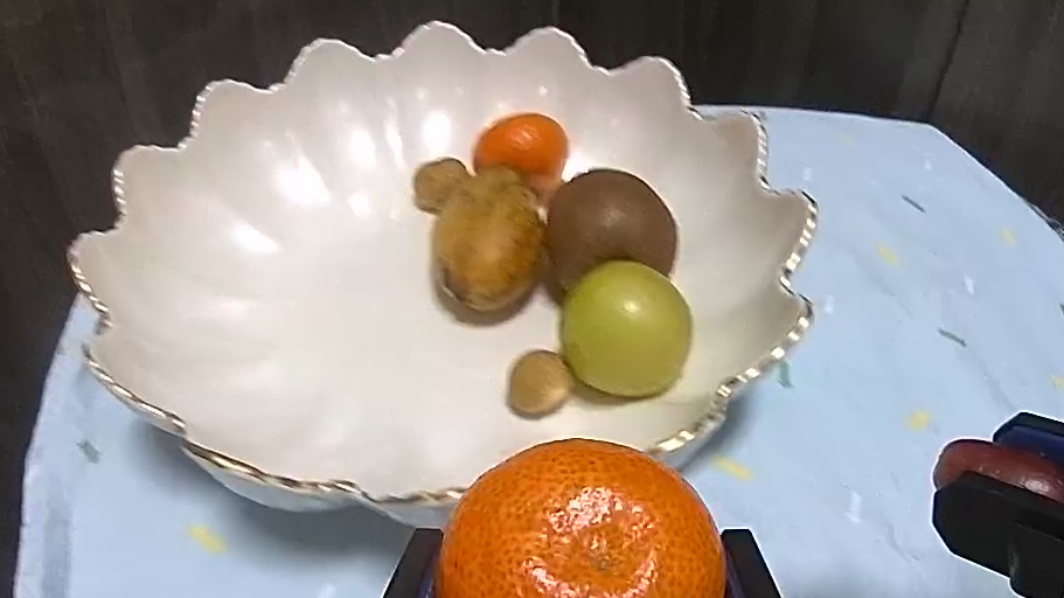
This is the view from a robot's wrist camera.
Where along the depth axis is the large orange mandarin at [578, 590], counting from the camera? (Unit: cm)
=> 9.3 cm.
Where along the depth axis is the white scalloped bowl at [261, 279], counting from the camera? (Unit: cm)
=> 29.7 cm.
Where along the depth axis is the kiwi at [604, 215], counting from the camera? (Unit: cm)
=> 27.3 cm.
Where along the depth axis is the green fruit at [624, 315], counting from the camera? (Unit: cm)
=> 24.3 cm.
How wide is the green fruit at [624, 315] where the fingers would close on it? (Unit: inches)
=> 1.8 in.
